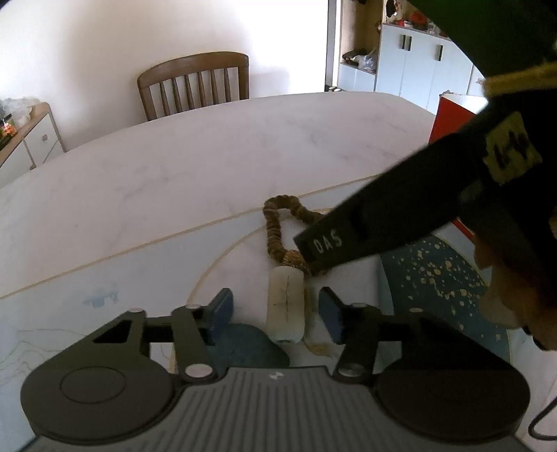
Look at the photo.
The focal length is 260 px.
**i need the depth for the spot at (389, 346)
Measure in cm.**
It's 14.0 cm away.

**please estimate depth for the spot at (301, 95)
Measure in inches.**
Roughly 17.9 in.

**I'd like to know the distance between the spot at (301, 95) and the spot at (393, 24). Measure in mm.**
It's about 2235 mm.

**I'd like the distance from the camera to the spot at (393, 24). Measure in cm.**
I'd say 161.6 cm.

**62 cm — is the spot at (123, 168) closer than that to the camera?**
yep

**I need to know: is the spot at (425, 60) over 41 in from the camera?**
yep

